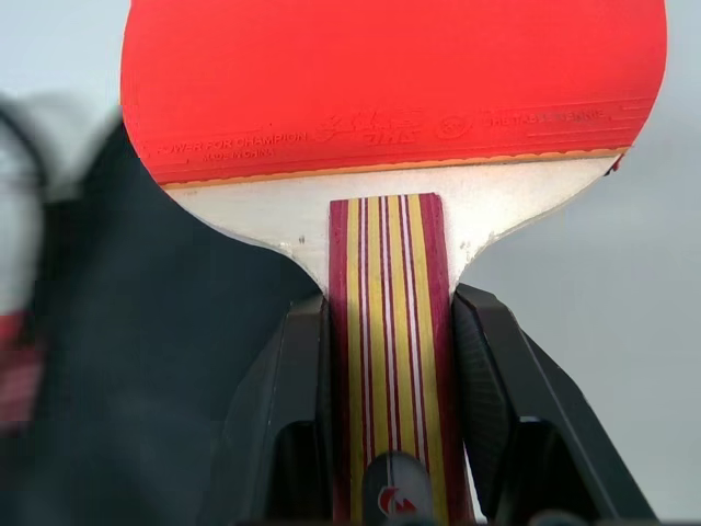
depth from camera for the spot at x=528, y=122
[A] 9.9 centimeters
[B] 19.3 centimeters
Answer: [A] 9.9 centimeters
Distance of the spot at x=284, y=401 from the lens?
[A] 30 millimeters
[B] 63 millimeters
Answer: [B] 63 millimeters
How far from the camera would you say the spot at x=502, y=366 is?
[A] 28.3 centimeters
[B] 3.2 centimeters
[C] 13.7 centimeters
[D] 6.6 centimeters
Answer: [D] 6.6 centimeters
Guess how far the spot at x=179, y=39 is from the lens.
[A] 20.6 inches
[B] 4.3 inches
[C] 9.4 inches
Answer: [B] 4.3 inches
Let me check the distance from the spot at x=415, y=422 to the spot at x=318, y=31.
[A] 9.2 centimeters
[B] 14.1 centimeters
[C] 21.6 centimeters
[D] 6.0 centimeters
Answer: [A] 9.2 centimeters
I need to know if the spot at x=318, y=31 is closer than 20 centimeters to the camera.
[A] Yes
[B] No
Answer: [A] Yes
